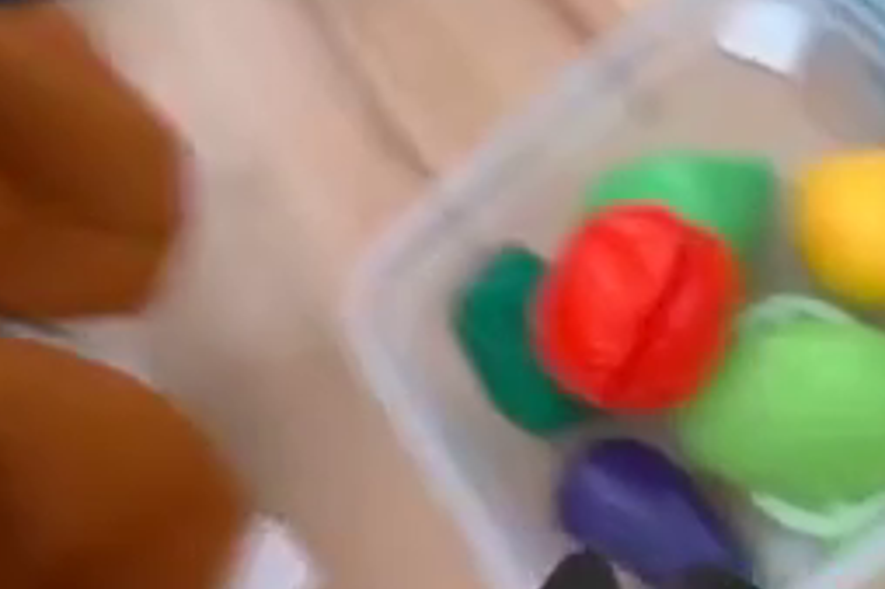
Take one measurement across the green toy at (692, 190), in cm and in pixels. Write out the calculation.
Physical span ≈ 4.7 cm
Edge pixels: (622, 167), (768, 216)
Apparent span = √((768 - 622)² + (216 - 167)²) = 154 px
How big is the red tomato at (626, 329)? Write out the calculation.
Physical span ≈ 4.9 cm
Edge pixels: (592, 398), (681, 220)
Apparent span = √((681 - 592)² + (398 - 220)²) = 199 px
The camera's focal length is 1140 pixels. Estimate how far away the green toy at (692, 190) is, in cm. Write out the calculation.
Distance from the camera = focal length × physical span / apparent span = 1140 × 4.7 / 154 = 34.8 cm
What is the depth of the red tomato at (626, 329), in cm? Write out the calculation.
Distance from the camera = focal length × physical span / apparent span = 1140 × 4.9 / 199 = 28.1 cm
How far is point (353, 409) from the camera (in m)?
0.405
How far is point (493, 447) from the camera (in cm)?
37.4
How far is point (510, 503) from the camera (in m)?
0.365
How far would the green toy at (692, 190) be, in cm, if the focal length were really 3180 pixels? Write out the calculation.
Distance from the camera = focal length × physical span / apparent span = 3180 × 4.7 / 154 = 97.1 cm
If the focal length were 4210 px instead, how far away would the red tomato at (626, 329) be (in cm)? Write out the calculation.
Distance from the camera = focal length × physical span / apparent span = 4210 × 4.9 / 199 = 103.7 cm
